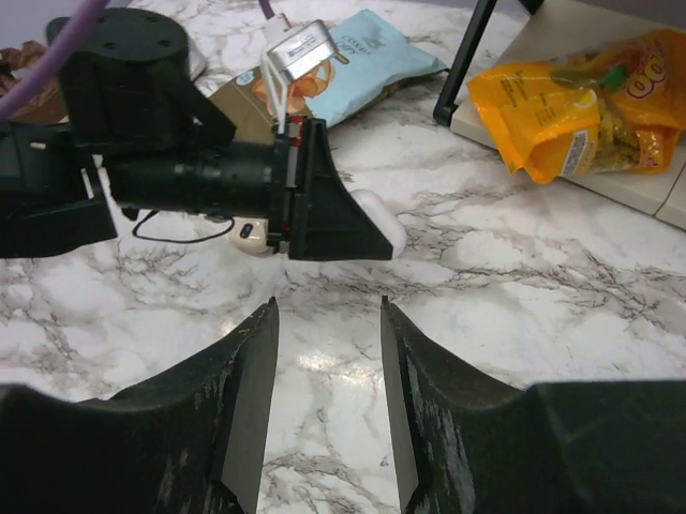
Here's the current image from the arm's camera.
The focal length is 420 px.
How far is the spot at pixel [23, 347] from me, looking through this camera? 477 mm
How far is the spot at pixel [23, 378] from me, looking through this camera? 460 mm
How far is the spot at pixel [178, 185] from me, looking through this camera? 279 mm
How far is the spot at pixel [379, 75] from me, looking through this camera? 496 mm
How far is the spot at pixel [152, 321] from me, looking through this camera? 463 mm
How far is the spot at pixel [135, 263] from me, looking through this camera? 501 mm
